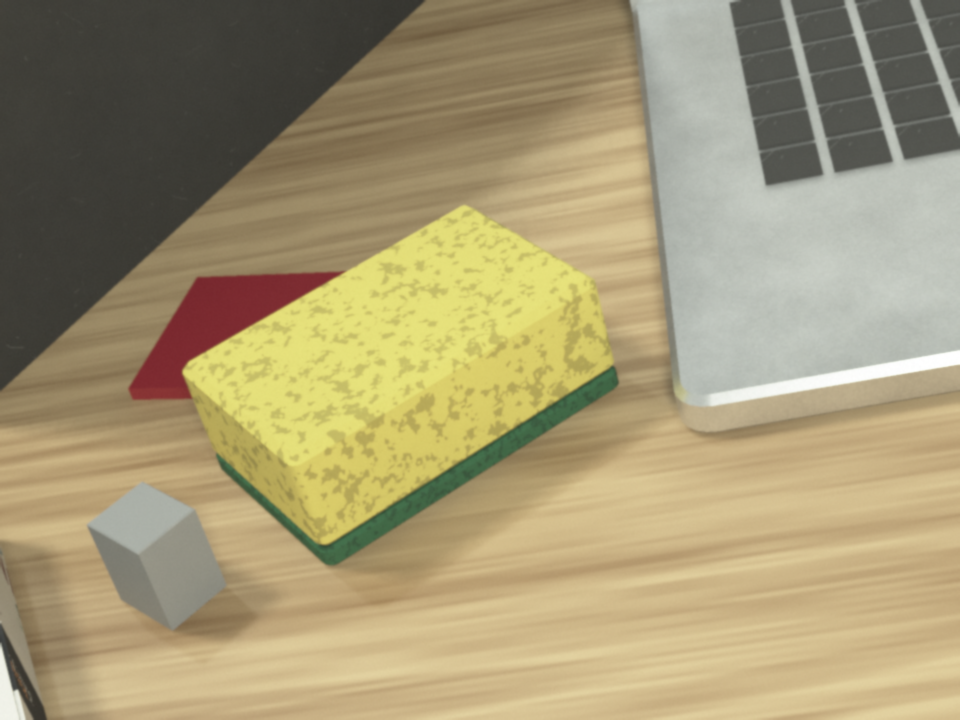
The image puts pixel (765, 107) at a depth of 22.7 inches.
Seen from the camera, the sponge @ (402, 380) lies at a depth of 18.5 inches.
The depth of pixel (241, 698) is 17.6 inches.
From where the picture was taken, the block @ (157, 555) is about 18.1 inches away.
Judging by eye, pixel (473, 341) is 18.8 inches from the camera.
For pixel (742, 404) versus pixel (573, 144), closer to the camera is pixel (742, 404).
